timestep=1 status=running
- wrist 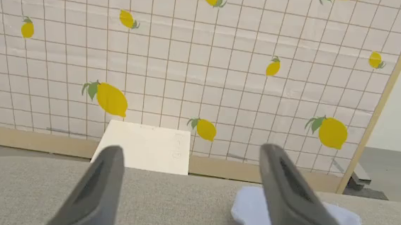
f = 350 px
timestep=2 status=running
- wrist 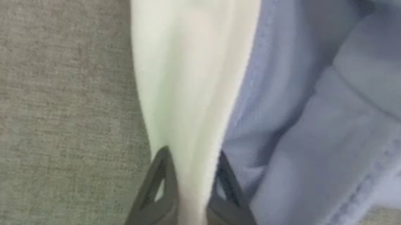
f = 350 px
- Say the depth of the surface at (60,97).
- 4.4 in
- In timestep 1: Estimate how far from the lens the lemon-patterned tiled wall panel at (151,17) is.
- 31.3 in
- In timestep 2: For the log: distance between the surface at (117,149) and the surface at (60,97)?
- 1.0 in
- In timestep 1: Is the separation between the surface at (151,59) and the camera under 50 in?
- yes
